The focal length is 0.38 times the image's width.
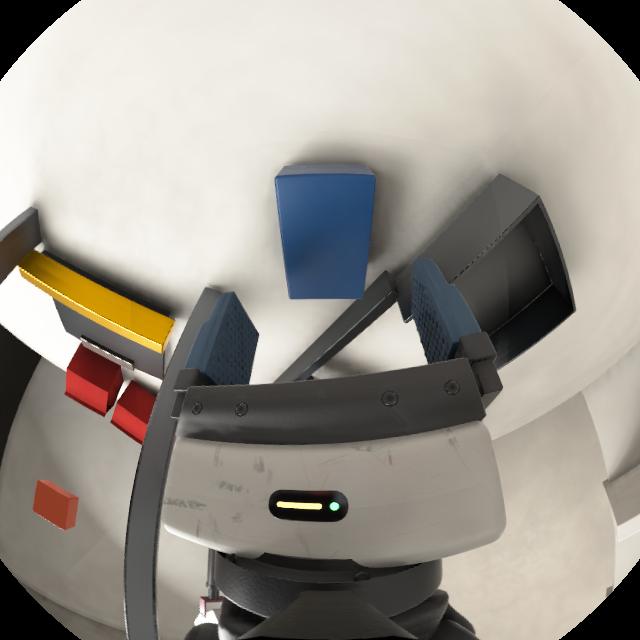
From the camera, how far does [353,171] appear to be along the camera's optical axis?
0.115 m

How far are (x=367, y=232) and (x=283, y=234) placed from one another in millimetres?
50

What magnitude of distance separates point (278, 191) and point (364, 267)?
0.238 feet

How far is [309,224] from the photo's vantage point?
5.19 inches

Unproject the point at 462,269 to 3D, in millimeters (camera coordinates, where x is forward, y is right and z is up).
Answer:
(129, 88, 31)

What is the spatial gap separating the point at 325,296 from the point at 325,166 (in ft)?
0.293

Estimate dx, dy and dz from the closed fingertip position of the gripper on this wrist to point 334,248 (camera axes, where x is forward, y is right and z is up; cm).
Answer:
(1.3, 0.5, 3.4)

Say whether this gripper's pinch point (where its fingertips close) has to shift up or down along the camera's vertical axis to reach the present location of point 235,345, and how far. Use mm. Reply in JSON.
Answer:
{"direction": "down", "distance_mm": 24}

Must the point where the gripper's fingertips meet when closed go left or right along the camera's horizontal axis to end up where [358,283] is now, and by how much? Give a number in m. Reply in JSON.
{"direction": "right", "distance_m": 0.023}

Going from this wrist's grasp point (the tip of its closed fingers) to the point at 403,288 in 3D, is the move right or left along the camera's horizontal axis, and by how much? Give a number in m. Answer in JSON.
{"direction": "right", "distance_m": 0.060}

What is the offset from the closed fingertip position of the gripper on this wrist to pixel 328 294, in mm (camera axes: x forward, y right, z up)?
(40, 2, 8)

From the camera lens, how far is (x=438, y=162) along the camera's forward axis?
0.126m

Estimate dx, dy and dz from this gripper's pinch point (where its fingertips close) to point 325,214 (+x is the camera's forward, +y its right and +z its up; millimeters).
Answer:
(-4, -1, 49)

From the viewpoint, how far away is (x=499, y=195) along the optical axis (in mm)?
112

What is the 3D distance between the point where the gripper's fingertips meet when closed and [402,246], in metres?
0.092

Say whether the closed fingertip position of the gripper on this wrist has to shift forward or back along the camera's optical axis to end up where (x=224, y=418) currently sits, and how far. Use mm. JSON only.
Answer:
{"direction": "back", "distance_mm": 65}

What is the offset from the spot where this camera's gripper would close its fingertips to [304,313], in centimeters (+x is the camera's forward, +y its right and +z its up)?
(10.4, -1.9, -0.4)

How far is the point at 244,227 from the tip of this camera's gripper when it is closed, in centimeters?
9.3

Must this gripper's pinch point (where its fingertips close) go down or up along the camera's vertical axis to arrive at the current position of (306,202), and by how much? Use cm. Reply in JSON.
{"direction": "up", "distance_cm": 5.4}

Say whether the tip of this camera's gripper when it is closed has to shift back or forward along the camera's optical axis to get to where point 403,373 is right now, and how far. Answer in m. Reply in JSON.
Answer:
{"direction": "back", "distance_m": 0.067}
